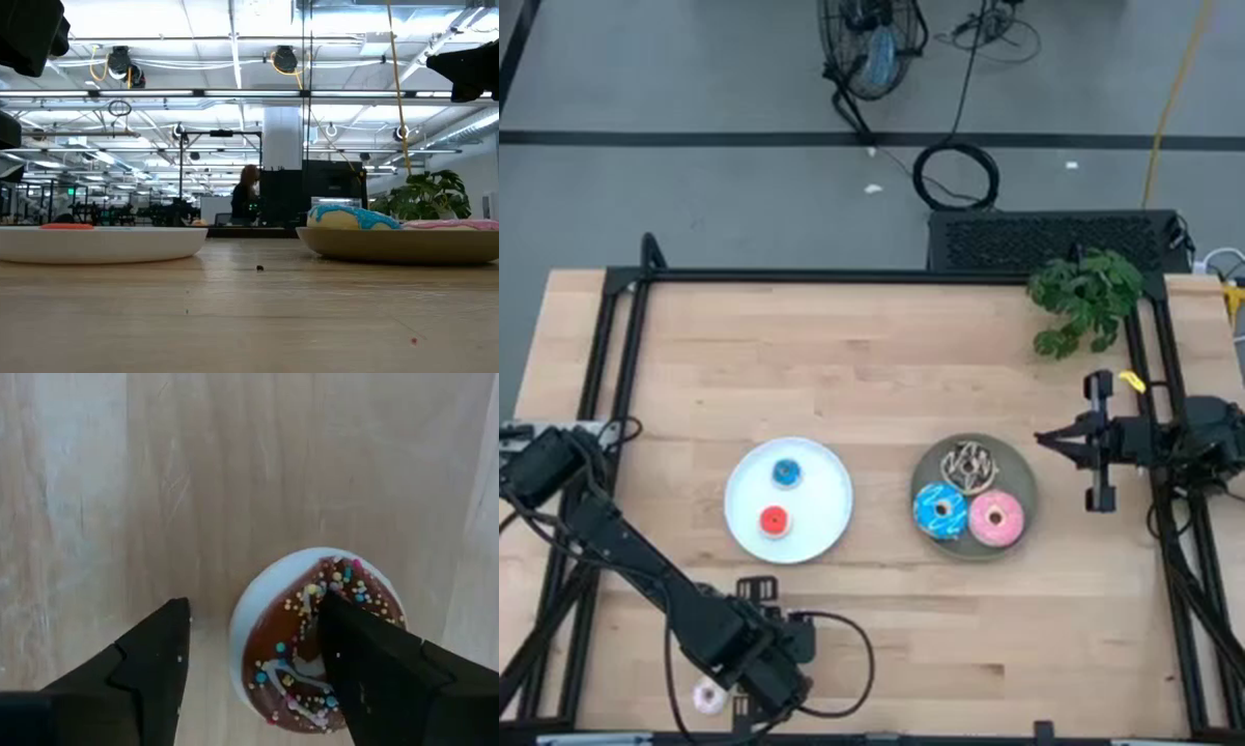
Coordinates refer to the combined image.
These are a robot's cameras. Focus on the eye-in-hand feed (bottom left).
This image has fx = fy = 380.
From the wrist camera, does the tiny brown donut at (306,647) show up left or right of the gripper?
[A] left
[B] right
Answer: B
